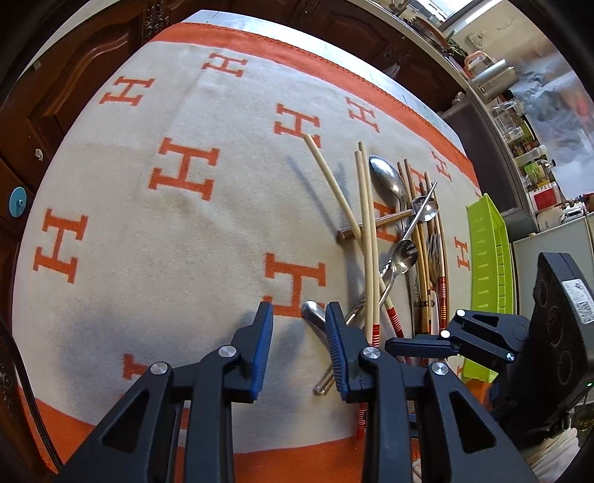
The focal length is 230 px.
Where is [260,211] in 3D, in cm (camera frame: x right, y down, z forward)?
(-2.4, -2.8, 15.4)

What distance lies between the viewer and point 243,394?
62mm

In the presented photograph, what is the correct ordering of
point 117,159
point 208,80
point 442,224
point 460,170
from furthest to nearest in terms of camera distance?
1. point 460,170
2. point 442,224
3. point 208,80
4. point 117,159

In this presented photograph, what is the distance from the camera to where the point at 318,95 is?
21.4 cm

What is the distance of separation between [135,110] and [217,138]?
3.27 inches

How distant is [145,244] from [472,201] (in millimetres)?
495

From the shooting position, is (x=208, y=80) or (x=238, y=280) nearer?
(x=238, y=280)

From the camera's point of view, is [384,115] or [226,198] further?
[384,115]

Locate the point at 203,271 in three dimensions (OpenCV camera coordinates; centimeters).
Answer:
(-5.6, 1.2, 13.0)

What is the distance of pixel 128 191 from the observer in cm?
11.8

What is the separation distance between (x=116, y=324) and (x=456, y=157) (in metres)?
0.561

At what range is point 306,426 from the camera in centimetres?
12.9

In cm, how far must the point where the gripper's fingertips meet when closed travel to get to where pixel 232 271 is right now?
4.5

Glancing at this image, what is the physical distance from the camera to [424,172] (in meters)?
0.267

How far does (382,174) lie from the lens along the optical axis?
20.6 centimetres

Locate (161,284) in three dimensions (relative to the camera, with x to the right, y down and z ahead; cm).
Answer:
(-7.9, 1.9, 11.7)

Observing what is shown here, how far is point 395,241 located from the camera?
20.3 centimetres

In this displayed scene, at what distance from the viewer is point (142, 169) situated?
12.4 cm

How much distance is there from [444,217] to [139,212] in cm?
33.3

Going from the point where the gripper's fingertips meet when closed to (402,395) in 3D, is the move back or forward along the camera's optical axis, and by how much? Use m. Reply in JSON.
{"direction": "back", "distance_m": 0.080}

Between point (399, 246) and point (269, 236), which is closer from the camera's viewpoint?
point (269, 236)

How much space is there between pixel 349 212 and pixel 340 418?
0.159m

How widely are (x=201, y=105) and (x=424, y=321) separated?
28.0 centimetres

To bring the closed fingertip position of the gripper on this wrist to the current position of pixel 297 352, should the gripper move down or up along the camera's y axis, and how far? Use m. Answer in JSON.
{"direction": "down", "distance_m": 0.032}

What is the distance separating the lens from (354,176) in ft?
0.658

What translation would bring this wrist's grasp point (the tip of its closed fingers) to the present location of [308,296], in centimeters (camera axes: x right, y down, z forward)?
(0.9, -0.4, 2.4)

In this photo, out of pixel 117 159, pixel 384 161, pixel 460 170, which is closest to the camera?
pixel 117 159
